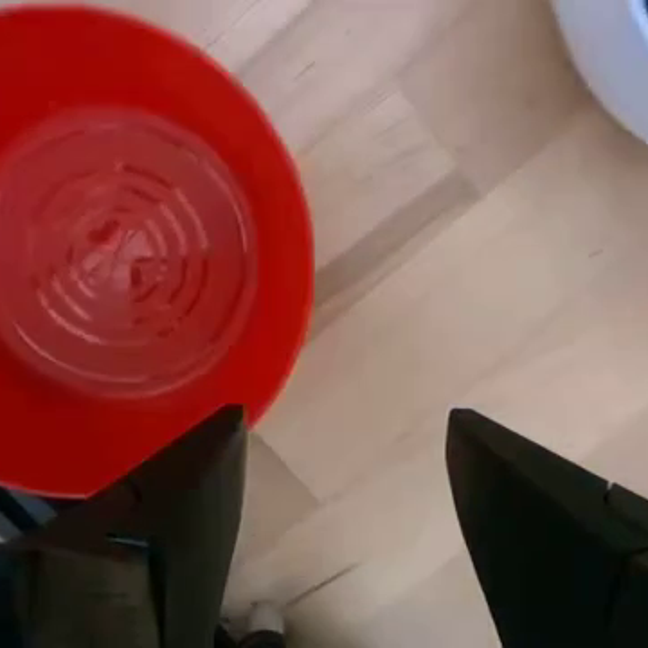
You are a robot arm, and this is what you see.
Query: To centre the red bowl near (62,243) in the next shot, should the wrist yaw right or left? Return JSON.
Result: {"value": "left"}
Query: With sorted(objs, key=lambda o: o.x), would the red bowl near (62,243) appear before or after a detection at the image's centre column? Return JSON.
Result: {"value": "before"}
